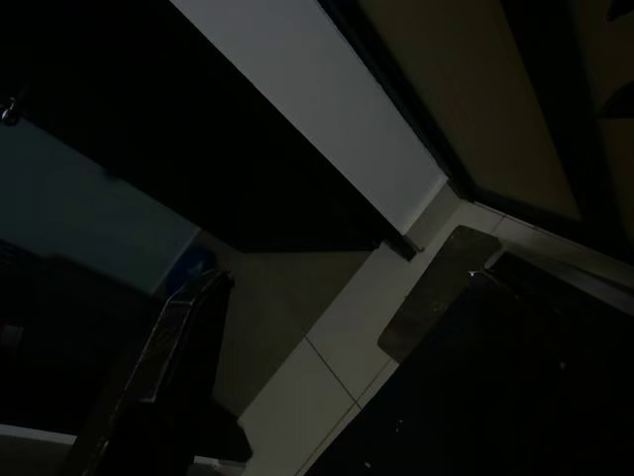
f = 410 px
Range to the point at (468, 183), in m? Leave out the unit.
1.05

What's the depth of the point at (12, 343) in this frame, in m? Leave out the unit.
0.98

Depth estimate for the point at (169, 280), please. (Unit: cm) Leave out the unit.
168

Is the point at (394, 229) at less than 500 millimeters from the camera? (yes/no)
No.

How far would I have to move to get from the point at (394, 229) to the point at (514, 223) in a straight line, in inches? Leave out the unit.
11

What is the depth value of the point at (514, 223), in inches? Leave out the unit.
39

